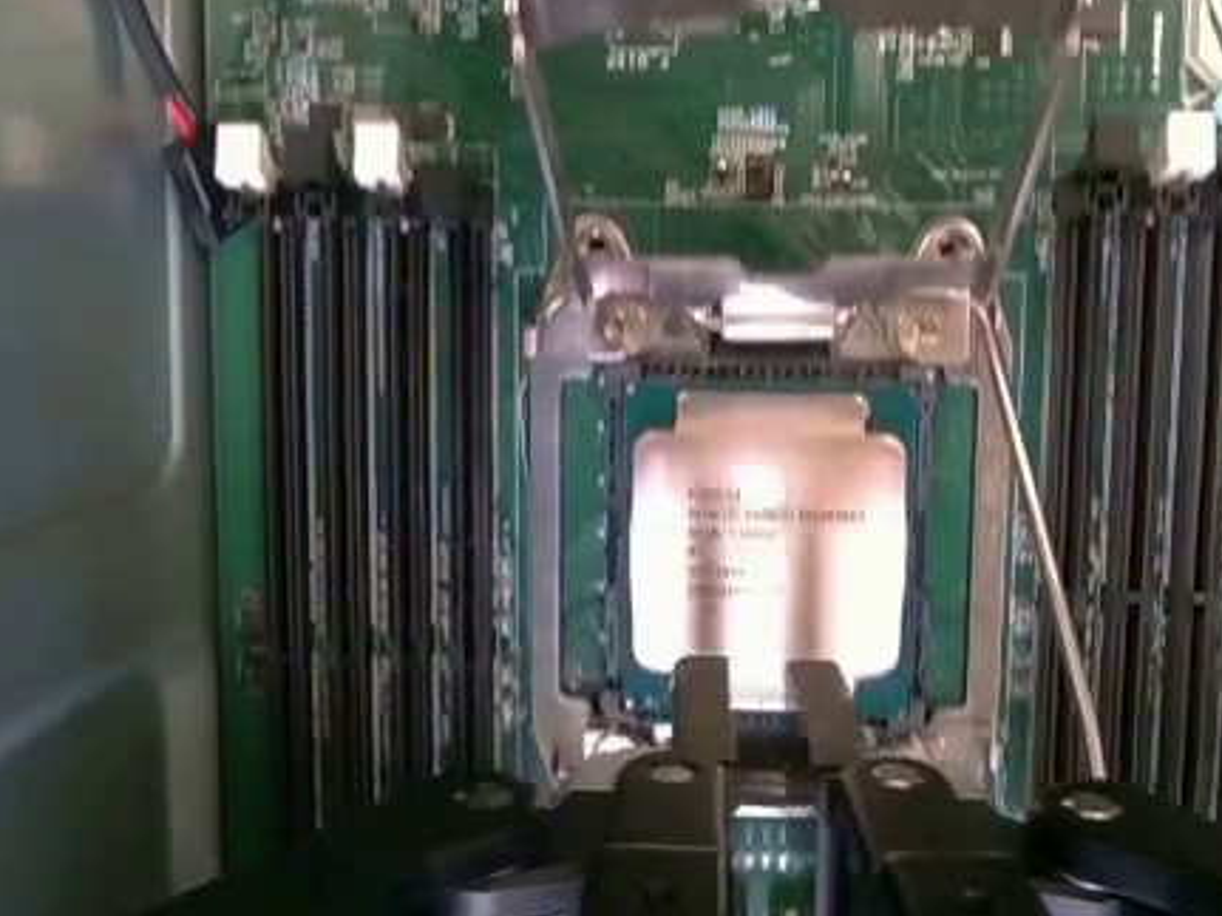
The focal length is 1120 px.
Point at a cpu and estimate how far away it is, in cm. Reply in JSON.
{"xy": [766, 537], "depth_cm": 17.4}
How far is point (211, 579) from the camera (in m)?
0.189
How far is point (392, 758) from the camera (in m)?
0.189
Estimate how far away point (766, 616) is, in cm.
17.6
